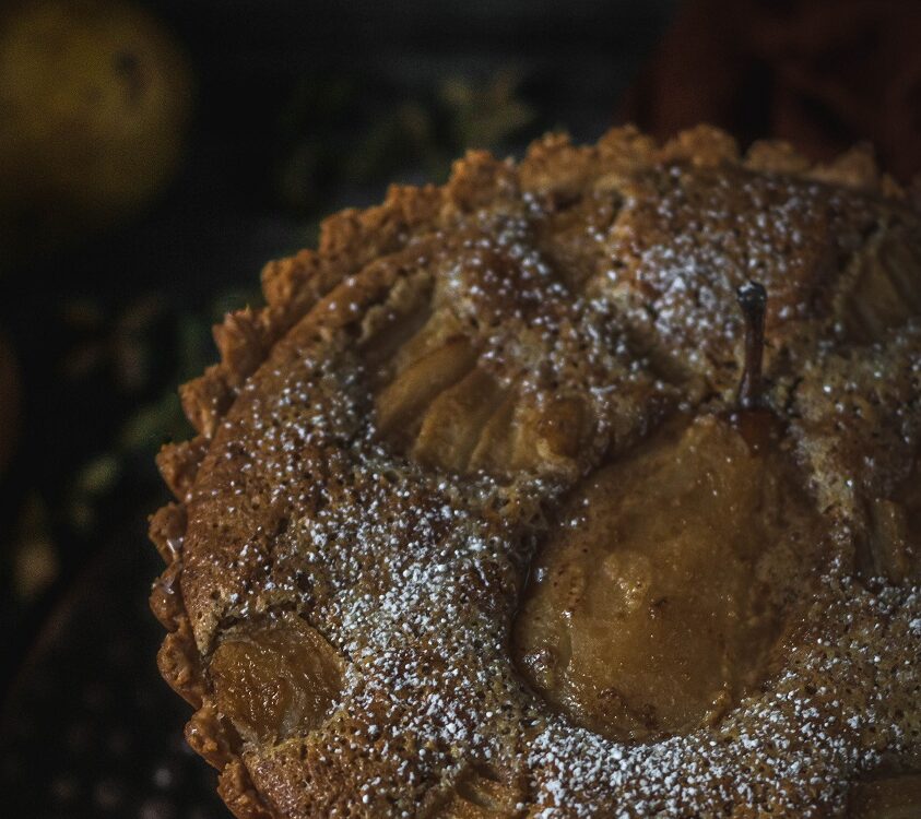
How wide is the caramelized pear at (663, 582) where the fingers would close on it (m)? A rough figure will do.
0.05 m.

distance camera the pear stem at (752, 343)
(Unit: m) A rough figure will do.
0.43 m.

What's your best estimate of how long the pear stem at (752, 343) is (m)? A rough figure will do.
0.03 m.

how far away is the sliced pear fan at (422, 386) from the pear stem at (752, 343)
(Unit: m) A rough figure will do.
0.07 m.

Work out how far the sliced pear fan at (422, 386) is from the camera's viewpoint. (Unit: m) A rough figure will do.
0.45 m.

